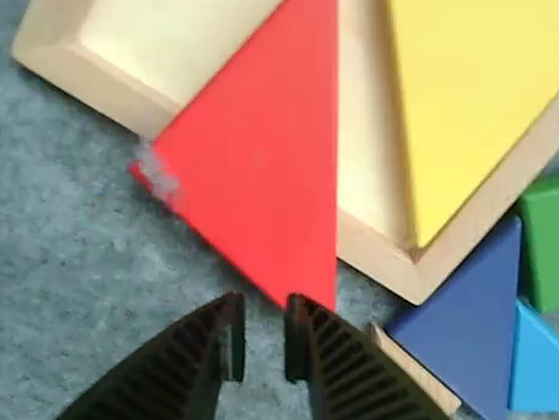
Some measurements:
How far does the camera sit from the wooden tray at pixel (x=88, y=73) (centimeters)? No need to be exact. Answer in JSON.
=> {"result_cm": 13}
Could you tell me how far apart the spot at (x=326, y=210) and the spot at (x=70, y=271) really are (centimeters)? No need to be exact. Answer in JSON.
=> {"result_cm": 7}
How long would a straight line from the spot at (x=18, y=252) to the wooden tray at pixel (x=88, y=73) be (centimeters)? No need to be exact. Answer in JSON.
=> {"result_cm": 5}
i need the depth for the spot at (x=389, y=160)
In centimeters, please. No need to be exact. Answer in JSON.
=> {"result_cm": 14}
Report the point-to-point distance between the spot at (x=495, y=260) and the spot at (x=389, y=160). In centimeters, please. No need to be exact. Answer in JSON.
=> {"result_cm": 4}
